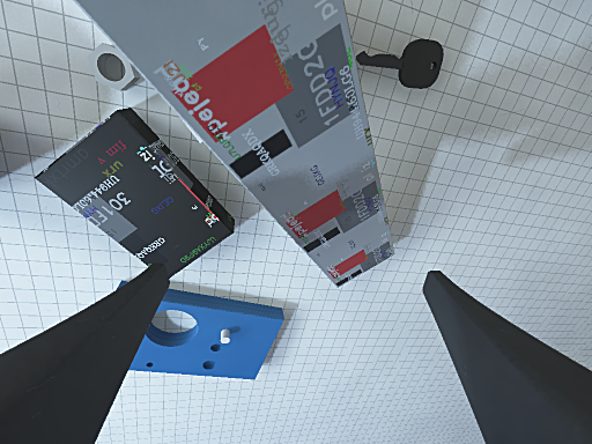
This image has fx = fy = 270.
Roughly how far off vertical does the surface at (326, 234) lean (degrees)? 64 degrees.
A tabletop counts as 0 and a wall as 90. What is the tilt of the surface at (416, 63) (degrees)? 0 degrees.
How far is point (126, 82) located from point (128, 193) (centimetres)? 5 cm.
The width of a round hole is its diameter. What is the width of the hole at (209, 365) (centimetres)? 1 cm.
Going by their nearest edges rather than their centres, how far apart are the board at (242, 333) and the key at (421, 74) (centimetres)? 17 cm.
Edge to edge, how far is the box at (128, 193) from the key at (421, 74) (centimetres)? 11 cm.
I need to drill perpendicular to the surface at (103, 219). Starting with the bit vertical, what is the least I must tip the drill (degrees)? 0 degrees.
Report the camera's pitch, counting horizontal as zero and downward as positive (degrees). 61 degrees.
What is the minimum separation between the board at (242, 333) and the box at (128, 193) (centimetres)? 2 cm.
